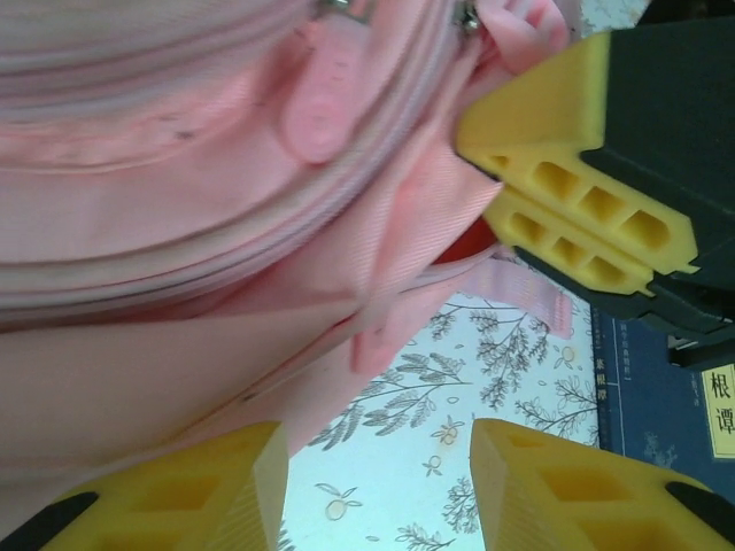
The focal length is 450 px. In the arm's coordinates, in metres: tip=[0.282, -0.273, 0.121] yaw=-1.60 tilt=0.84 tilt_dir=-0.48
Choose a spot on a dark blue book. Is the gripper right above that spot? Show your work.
Dark blue book: at (664, 413)
Where the gripper would land: (264, 424)
Offset right in the picture: about 0.241 m
Offset up in the picture: about 0.000 m
Picture right, in the arm's axes = (cos(yaw), sin(yaw)) = (cos(-1.60), sin(-1.60)) = (-0.029, -1.000)
Picture up, in the arm's axes = (-sin(yaw), cos(yaw)) = (1.000, -0.029)
Move = offset right * picture right + offset up * picture up = 0.241 * (-0.029, -1.000) + 0.000 * (1.000, -0.029) = (-0.007, -0.241) m
Goal = tip + move = (0.282, -0.273) + (-0.007, -0.241) = (0.275, -0.514) m
Length of the move = sqrt((-0.007)^2 + (-0.241)^2) = 0.241 m
Lined up (within 0.02 m)? 0.241 >= 0.02, so no
